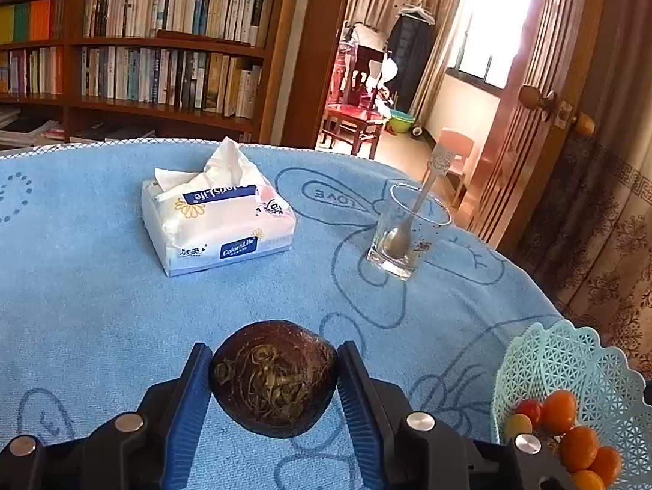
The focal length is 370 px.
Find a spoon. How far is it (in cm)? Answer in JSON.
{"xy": [404, 234], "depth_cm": 33.9}
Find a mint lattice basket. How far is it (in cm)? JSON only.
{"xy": [573, 360], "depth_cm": 25.2}
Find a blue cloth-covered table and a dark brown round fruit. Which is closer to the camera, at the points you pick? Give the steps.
Blue cloth-covered table: at (38, 294), depth ≈ 25.6 cm
Dark brown round fruit: at (275, 378), depth ≈ 10.3 cm
Compare the depths: 10.3 < 25.6
Closer: dark brown round fruit
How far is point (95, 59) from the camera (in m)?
1.166
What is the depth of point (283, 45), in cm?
110.1
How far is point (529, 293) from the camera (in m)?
0.354
